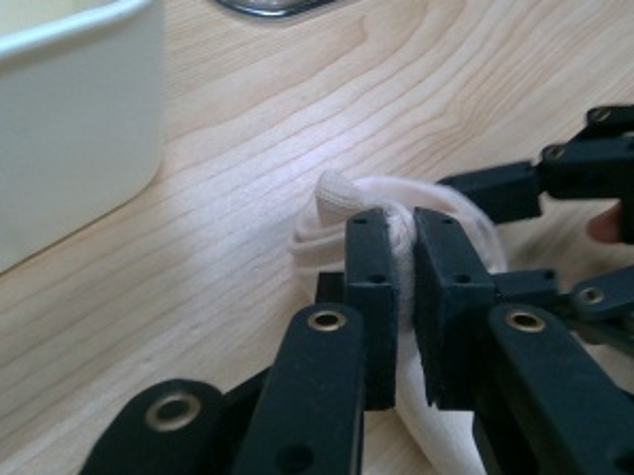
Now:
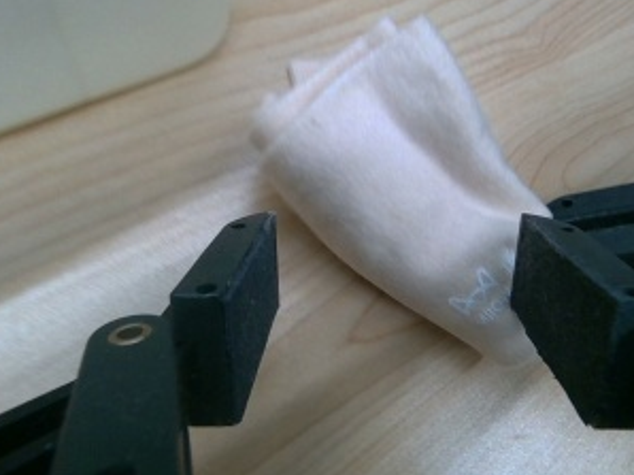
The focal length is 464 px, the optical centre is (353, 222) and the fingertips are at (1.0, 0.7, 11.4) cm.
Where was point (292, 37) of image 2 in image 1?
[228, 148]
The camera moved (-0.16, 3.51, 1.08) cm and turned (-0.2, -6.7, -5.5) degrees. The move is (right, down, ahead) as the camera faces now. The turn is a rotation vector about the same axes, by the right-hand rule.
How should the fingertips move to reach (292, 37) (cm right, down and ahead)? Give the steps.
Same point in image 1: (228, 148)
Lens distortion: small
With the camera's turn undone = (228, 148) rotated by (0.2, 6.7, 5.5) degrees = (292, 139)
Disparity in y = 139 - 37 = 102 px
Pixels from centre = 139 - 222 = -83 px
Depth = (focal length * move down - pixels from centre * move ahead) / disparity = (464 * 3.51 - (-83) * 1.08) / 102 = (1628.64 - (-89.64)) / 102 = 1718.28 / 102 = 16.8 cm
Right of the camera = (x - centre x) * depth / focal length = (292 - 353) * 16.8 / 464 = -2.2 cm
Down from the camera = (y - centre y) * depth / focal length = (37 - 222) * 16.8 / 464 = -6.7 cm
Offset = (right, down, depth) - fingertips = (-2.2, -6.7, 16.8) - (1.0, 0.7, 11.4) = (-3.2, -7.4, 5.4) cm
Is that point where the fingertips would close? no
